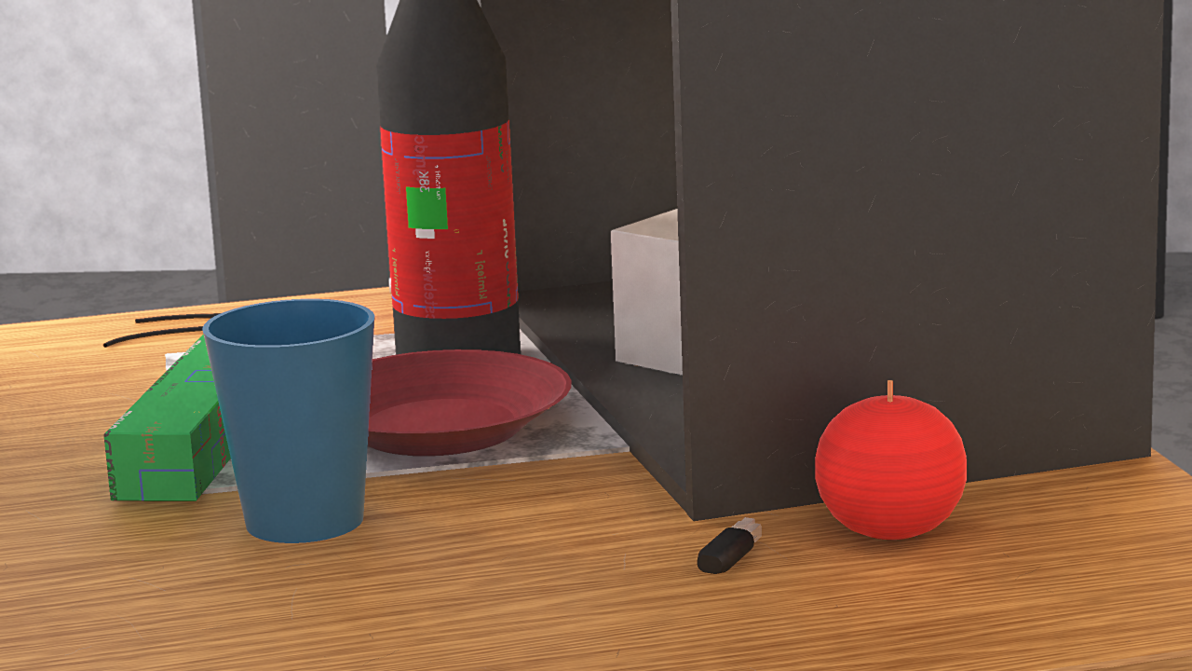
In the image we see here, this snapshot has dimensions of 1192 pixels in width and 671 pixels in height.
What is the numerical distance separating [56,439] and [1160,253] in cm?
312.7

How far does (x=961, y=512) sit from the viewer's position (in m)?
1.182

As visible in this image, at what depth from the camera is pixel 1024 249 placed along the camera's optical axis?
47.05 inches

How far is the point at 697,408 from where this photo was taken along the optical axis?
116.9 centimetres

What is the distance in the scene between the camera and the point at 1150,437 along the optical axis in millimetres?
1245

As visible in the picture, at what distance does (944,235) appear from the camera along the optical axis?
118.1cm

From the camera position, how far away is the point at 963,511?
118.3 centimetres

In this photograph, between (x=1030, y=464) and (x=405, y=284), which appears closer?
(x=1030, y=464)

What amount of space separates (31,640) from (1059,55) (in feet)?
1.857

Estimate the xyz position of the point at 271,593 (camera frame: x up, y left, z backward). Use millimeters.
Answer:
(-121, 153, -1117)

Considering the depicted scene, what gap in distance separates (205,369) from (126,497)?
0.115 meters

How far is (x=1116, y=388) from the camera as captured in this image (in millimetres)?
1231

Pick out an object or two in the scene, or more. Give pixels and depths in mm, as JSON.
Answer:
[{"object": "box", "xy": [169, 436], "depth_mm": 1223}, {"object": "cup", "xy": [295, 413], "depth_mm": 1150}]

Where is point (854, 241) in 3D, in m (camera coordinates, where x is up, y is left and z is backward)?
(0.046, -0.127, -1.168)

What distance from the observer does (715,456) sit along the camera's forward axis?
1.178m

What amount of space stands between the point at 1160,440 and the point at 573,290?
2.228 m

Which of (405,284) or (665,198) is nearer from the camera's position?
(405,284)

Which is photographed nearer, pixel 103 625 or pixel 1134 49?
pixel 103 625
